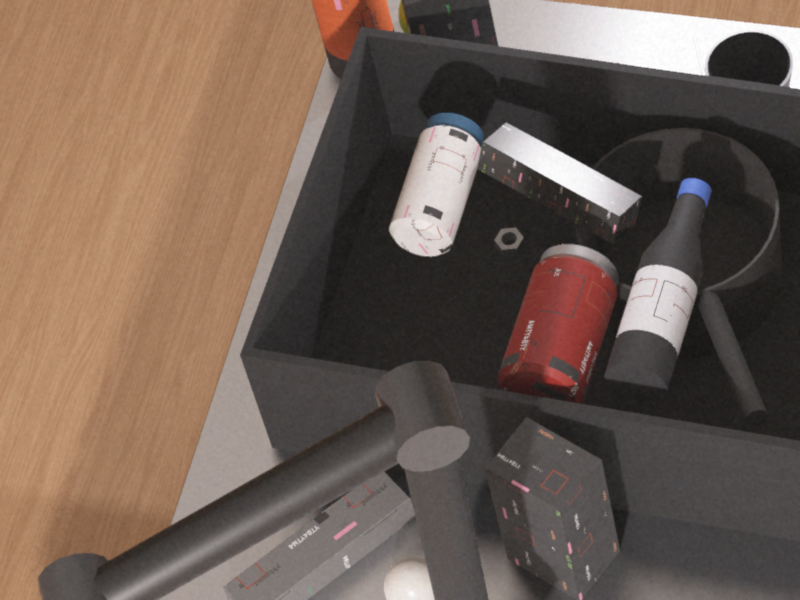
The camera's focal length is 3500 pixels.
Tell me the distance from the viewpoint to the pot at x=724, y=235. 11.5 feet
I need to know: is the jar at x=560, y=325 over 24 feet from the camera? Return a boolean. false
What is the depth value of pixel x=160, y=213? 14.8 feet
How far off is the nut at x=507, y=236 from whoever took this picture? 11.7 feet
How far from pixel x=492, y=456 is the nut at x=507, y=236? 1.0 feet
How far does pixel x=528, y=439 lie from the point of view of this shot? 10.6 feet
distance camera pixel x=570, y=430 10.7 feet
